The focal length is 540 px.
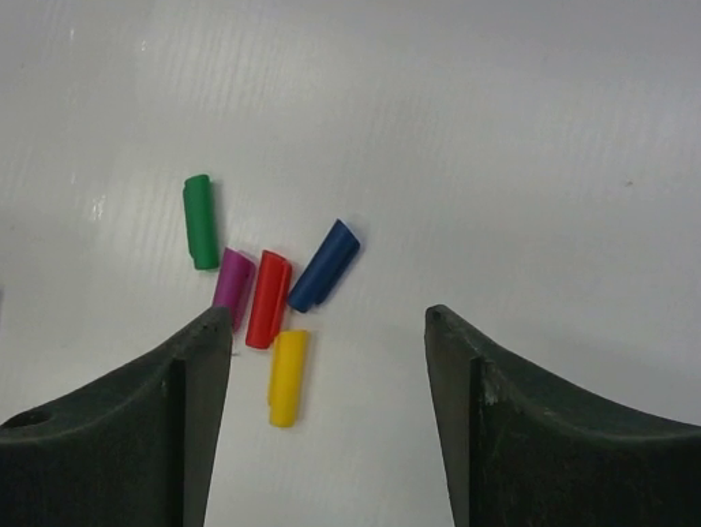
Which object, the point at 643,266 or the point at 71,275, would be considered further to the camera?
the point at 71,275

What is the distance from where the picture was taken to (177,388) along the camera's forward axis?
96 millimetres

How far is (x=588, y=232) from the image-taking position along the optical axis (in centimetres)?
21.5

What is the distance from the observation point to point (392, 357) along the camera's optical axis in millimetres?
226

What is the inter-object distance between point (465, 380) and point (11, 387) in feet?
0.81

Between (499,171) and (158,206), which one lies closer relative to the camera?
(499,171)

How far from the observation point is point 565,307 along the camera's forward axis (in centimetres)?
21.5

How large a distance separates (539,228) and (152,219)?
17.2 centimetres

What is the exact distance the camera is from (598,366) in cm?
21.2

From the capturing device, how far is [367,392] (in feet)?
0.74

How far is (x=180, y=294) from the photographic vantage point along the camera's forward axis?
24.4 centimetres

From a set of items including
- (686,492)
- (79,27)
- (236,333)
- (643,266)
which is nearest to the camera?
(686,492)

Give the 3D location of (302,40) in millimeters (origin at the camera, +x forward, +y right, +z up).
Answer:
(239, -22, 101)

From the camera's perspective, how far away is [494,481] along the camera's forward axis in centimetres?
8.7

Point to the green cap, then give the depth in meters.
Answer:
(201,220), 0.235 meters

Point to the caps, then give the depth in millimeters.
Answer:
(269, 298), 227 millimeters

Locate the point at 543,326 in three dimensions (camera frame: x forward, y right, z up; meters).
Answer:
(0.216, 0.077, -0.025)

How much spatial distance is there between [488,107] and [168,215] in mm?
150

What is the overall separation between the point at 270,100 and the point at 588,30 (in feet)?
0.45
